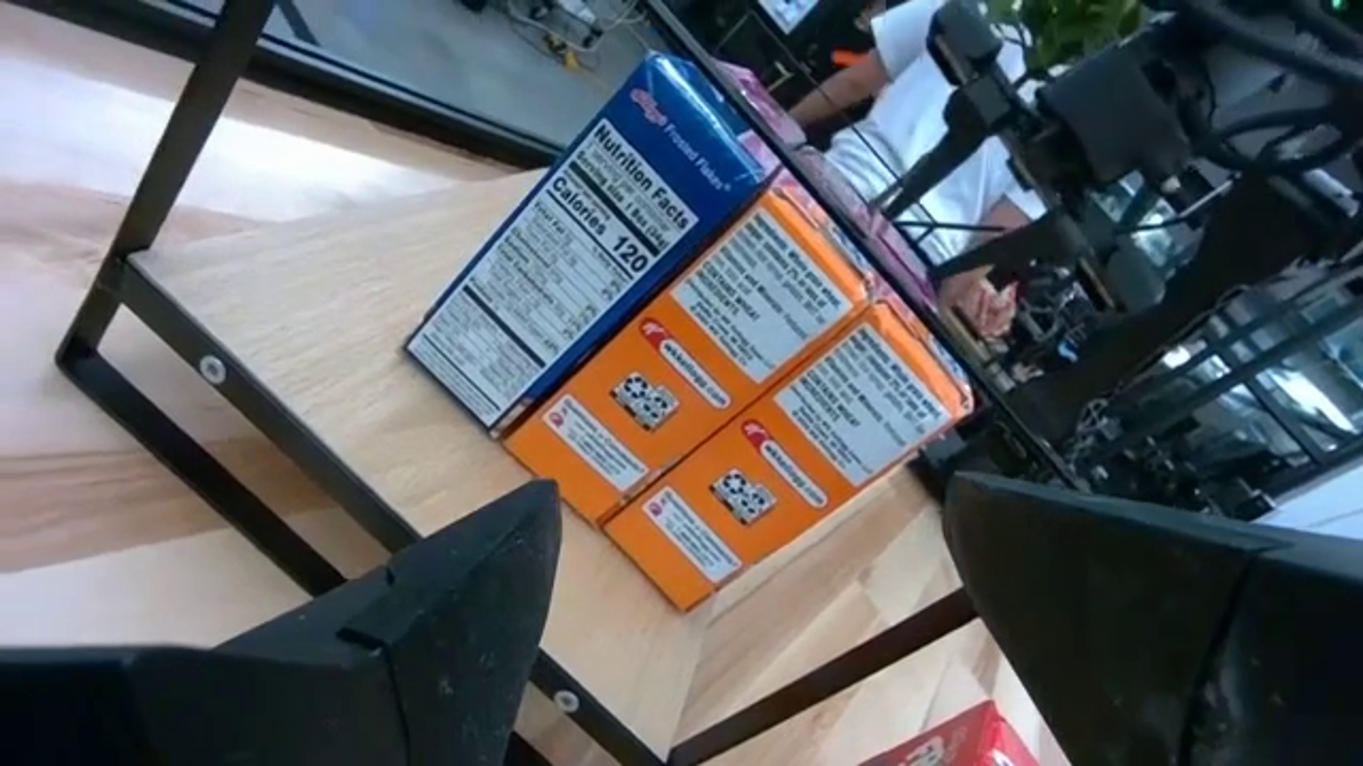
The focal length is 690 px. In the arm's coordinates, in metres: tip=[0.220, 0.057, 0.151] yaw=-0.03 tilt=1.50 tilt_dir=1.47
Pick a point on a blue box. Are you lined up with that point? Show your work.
Blue box: at (654, 177)
Where the gripper would land if it went straight down: below the image
Gap right in the image ≈ -0.040 m
Gap up in the image ≈ 0.088 m
Image right, in the arm's axes = (cos(yaw), sin(yaw)) = (cos(-0.03), sin(-0.03)) = (1.000, -0.030)
Image up, in the arm's axes = (-sin(yaw), cos(yaw)) = (0.030, 1.000)
Move = gap right · image right + gap up · image up = -0.040 · (1.000, -0.030) + 0.088 · (0.030, 1.000) = (-0.037, 0.089) m
New position = tip + move = (0.220, 0.057) + (-0.037, 0.089) = (0.183, 0.146) m
Length of the move = √((-0.037)² + 0.089²) = 0.096 m
Lined up (within 0.02 m)? 0.096 ≥ 0.02, so no
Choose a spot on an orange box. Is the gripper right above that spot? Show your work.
Orange box: at (774, 288)
Where the gripper would land if it went straight down: below the image
Gap right in the image ≈ 0.002 m
Gap up in the image ≈ 0.082 m
Image right, in the arm's axes = (cos(yaw), sin(yaw)) = (cos(-0.03), sin(-0.03)) = (1.000, -0.030)
Image up, in the arm's axes = (-sin(yaw), cos(yaw)) = (0.030, 1.000)
Move = gap right · image right + gap up · image up = 0.002 · (1.000, -0.030) + 0.082 · (0.030, 1.000) = (0.004, 0.082) m
New position = tip + move = (0.220, 0.057) + (0.004, 0.082) = (0.224, 0.139) m
Length of the move = √(0.004² + 0.082²) = 0.082 m
Lined up (within 0.02 m)? 0.082 ≥ 0.02, so no
